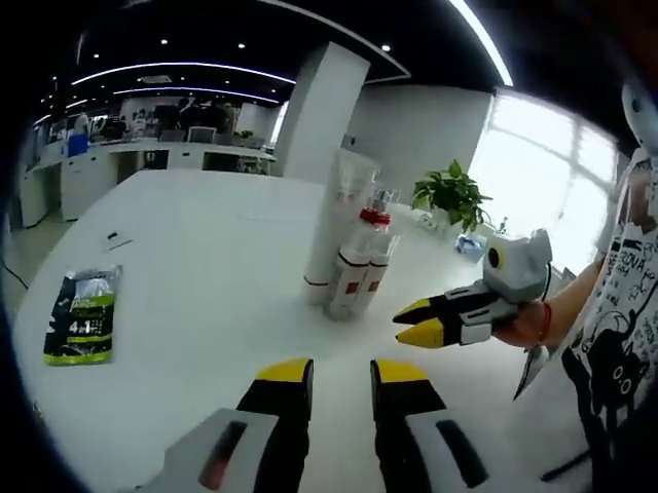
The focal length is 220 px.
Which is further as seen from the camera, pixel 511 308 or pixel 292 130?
pixel 292 130

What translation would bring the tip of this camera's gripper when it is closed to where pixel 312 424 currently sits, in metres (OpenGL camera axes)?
(-0.019, -0.083, -0.012)

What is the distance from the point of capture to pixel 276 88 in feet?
12.695

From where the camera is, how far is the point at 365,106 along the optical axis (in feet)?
10.048

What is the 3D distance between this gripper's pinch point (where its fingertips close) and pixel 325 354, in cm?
9.8

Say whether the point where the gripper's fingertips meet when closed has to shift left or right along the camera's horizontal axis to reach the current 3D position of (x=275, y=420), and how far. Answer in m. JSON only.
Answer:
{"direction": "left", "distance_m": 0.019}

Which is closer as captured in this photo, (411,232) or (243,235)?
(243,235)

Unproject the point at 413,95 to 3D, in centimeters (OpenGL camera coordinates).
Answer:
(108.9, 238.2, -233.9)

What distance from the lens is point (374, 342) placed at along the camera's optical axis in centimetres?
24.4

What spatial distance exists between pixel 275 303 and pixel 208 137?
340.7 centimetres

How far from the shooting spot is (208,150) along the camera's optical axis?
5.767 ft

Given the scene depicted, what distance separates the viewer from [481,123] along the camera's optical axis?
172.6cm

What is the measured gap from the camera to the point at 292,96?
2.409m

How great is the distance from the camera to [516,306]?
165 millimetres

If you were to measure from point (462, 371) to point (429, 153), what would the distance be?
8.952 ft

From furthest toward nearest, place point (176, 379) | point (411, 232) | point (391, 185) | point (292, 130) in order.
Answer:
point (391, 185) > point (292, 130) > point (411, 232) > point (176, 379)

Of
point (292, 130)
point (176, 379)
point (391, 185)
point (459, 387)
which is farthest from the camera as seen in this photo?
point (391, 185)

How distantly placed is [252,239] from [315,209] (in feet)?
1.090

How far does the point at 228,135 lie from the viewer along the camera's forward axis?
273.0 centimetres

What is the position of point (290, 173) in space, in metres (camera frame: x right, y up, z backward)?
(-0.618, 1.103, -2.582)

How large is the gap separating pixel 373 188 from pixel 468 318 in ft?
0.573

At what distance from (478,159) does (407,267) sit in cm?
232.3

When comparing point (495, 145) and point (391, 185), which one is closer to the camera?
point (495, 145)

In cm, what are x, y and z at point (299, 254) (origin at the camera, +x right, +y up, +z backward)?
(-7.0, 0.9, -38.3)

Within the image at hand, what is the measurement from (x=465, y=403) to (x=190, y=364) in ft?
0.959

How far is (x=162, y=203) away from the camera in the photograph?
0.388 m

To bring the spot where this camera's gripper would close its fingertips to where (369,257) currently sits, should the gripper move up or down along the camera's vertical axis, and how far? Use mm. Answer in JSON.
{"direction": "up", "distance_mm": 52}
